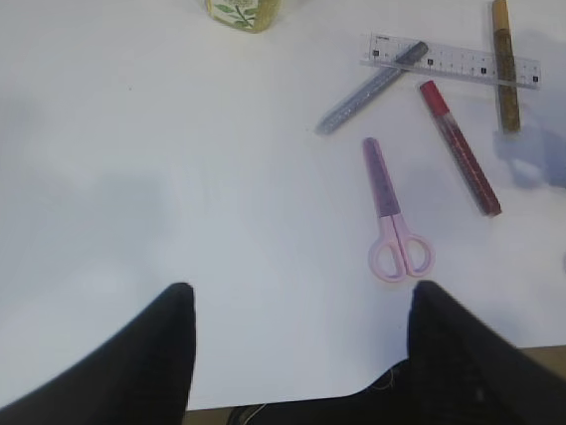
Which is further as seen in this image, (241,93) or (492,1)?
(492,1)

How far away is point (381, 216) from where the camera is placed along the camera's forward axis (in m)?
0.404

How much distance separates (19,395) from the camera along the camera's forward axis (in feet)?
1.162

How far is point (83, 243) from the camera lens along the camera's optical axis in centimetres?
37.6

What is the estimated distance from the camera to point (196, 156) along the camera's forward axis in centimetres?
39.7

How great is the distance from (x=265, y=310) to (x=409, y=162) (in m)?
0.174

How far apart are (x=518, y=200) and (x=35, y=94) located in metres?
0.412

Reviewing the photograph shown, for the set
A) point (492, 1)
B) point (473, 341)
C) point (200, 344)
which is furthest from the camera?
point (492, 1)

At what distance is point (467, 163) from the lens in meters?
0.416

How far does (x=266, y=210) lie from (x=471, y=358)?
1.039 ft

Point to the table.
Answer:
(125, 163)

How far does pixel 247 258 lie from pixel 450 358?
0.301 meters

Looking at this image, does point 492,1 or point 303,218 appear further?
point 492,1

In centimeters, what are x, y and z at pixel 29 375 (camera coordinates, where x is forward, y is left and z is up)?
(35.7, 17.8, -11.4)

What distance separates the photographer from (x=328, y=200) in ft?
1.327

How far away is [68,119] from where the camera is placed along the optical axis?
390mm

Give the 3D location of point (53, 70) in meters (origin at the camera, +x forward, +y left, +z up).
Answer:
(0.395, 0.185, 0.115)

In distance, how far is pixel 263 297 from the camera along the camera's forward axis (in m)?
0.385
